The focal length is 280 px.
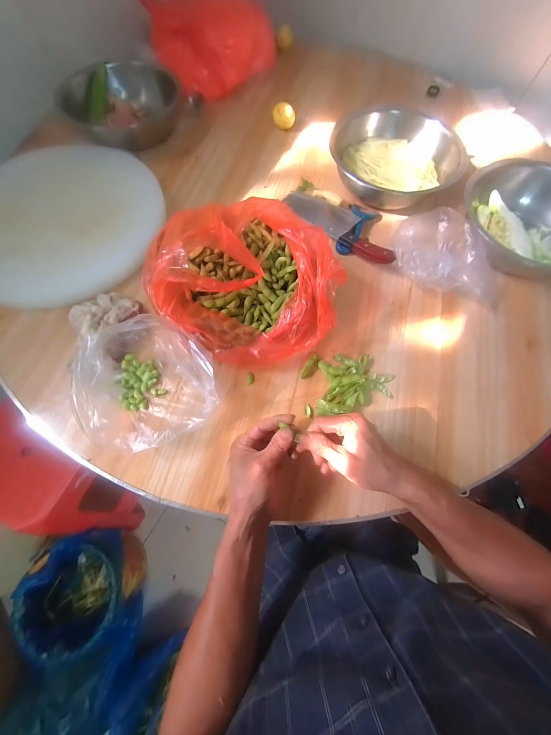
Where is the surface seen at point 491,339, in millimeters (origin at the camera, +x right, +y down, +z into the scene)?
(393, -50, 501)

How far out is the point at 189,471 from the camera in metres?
0.42

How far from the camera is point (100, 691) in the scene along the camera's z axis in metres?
0.71

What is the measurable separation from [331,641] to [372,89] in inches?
47.59

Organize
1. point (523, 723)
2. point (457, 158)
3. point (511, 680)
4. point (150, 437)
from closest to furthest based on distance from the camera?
1. point (523, 723)
2. point (511, 680)
3. point (150, 437)
4. point (457, 158)

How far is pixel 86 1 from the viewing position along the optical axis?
690mm

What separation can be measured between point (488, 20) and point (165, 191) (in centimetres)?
99.2

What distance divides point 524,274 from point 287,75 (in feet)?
2.86

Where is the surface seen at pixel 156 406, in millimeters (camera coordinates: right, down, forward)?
(-191, 63, 444)

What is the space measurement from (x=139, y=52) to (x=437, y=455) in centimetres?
128.6

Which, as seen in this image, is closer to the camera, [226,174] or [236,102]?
[226,174]

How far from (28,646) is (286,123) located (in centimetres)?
145.6

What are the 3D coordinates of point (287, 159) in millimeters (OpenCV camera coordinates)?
(30, -507, 670)

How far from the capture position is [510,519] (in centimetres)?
67.3

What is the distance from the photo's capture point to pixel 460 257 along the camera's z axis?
522mm

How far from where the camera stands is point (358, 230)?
1.857 feet

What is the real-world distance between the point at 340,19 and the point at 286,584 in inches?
58.83

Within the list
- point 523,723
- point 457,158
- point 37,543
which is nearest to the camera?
point 523,723

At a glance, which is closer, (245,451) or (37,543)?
(245,451)

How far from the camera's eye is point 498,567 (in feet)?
1.02

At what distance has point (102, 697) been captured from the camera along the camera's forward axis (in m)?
0.71

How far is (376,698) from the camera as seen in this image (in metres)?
0.21

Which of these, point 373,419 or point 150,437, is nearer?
point 150,437
